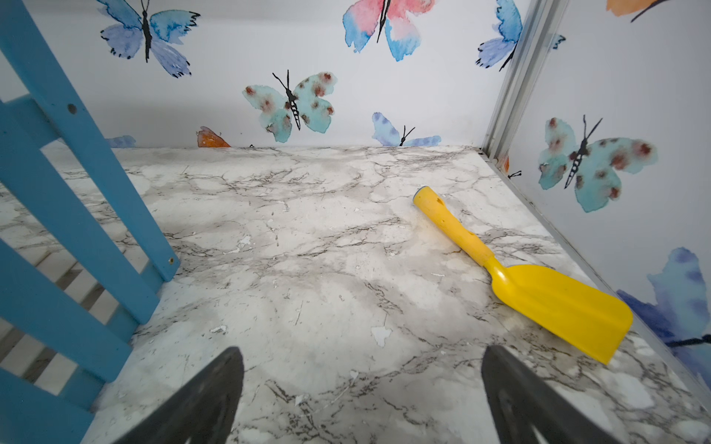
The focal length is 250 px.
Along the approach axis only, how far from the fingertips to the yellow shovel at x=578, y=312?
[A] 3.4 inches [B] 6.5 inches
[A]
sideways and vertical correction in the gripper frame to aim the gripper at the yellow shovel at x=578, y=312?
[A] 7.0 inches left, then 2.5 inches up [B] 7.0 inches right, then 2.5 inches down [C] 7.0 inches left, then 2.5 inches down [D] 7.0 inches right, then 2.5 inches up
[B]
